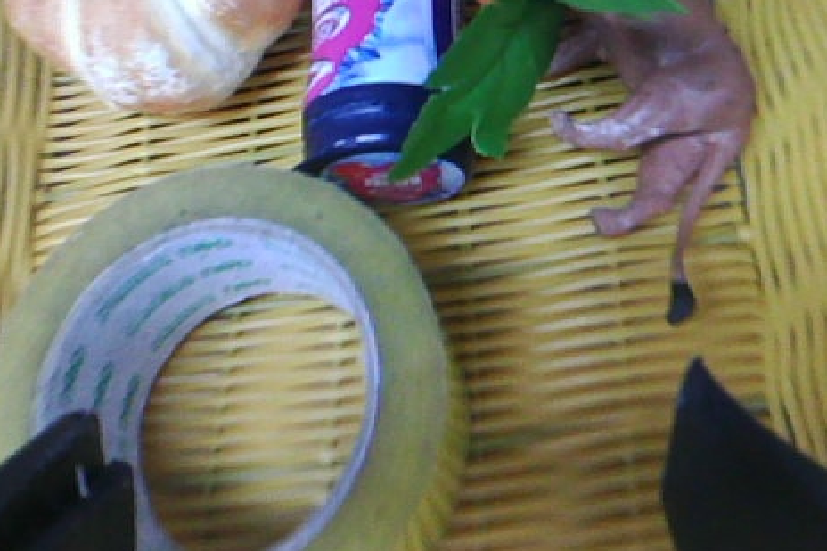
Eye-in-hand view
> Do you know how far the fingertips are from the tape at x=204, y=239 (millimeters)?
119
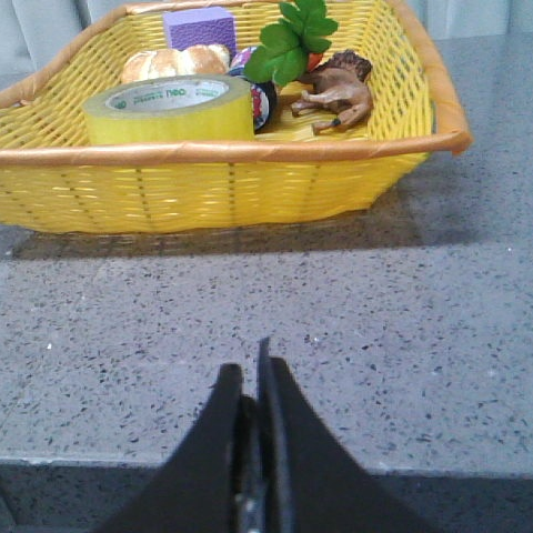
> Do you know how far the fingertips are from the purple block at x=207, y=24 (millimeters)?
448
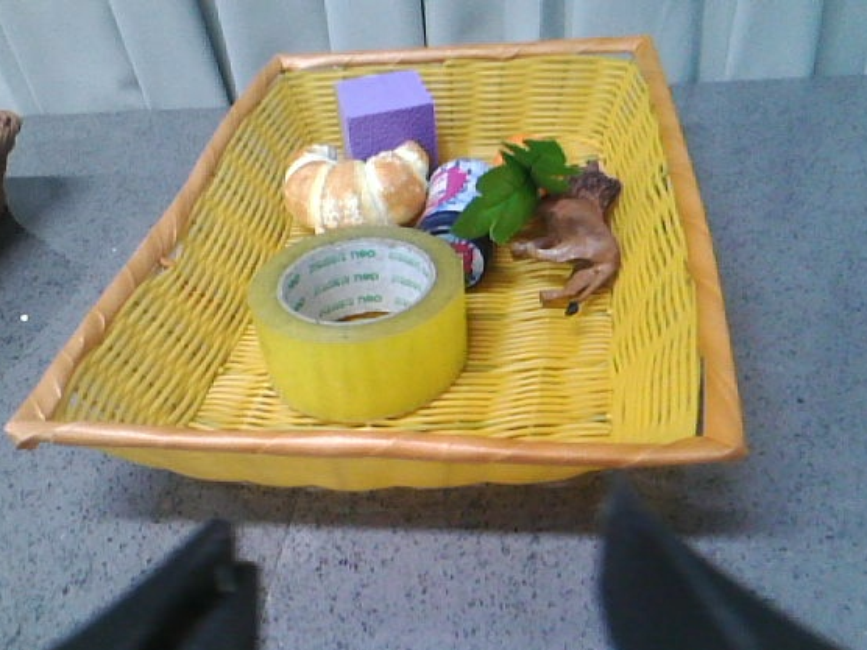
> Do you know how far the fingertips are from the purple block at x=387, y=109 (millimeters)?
434
